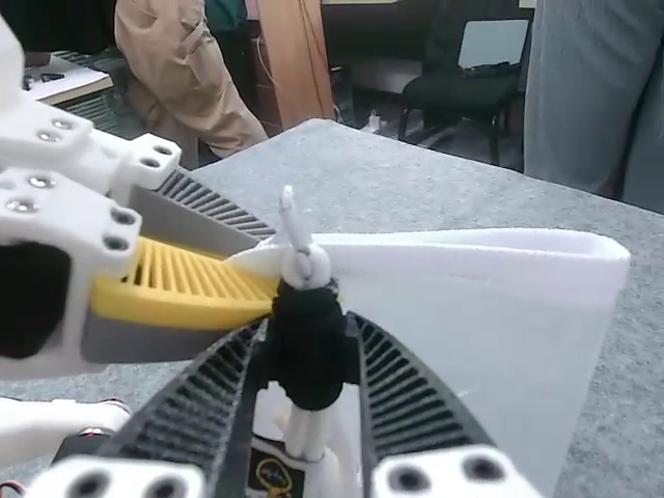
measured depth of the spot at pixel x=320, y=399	12 cm
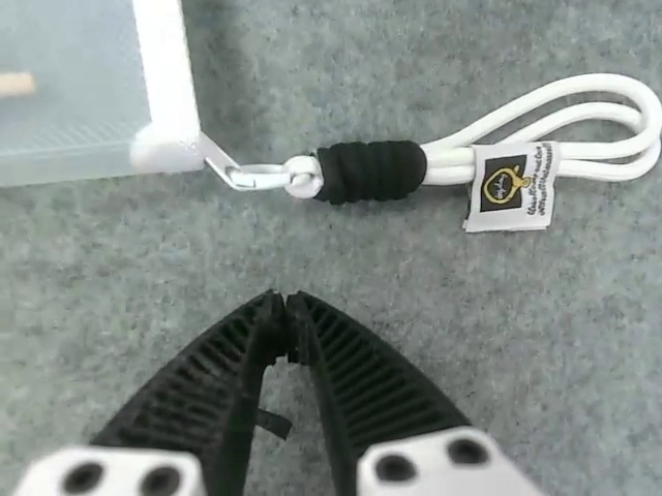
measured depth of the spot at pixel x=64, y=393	13 cm
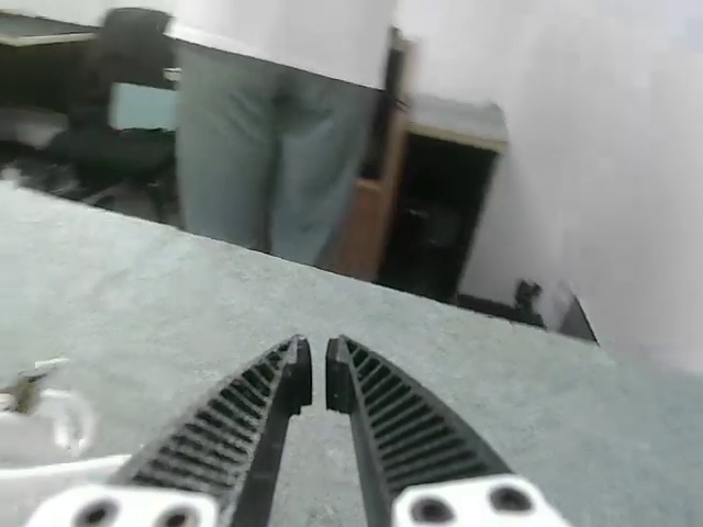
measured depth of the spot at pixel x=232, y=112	85 cm
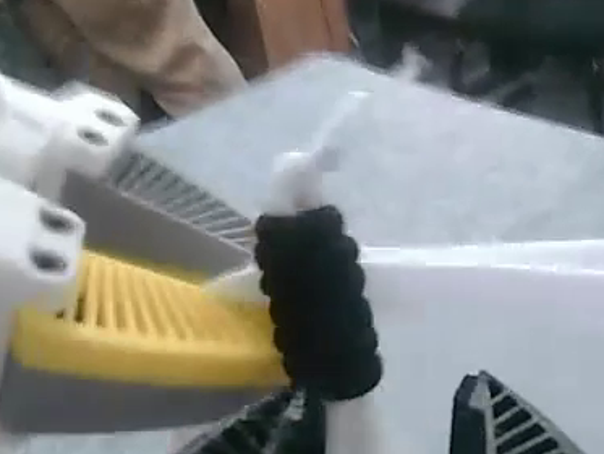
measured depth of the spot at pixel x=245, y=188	60 cm
